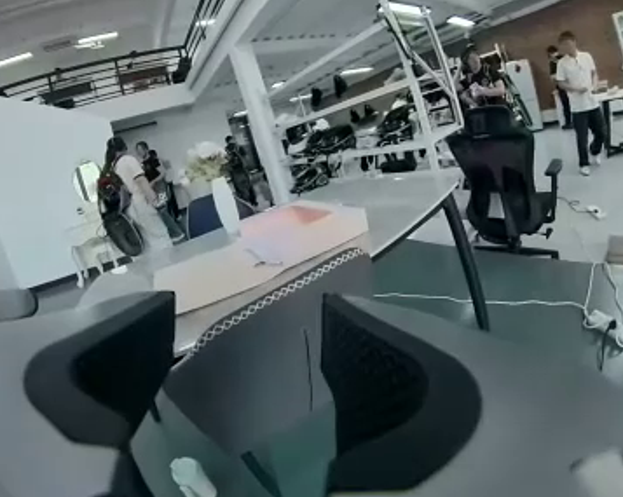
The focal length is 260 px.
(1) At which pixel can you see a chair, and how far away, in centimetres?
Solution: (271, 316), 35 cm
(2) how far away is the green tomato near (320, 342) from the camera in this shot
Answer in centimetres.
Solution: No green tomato in view
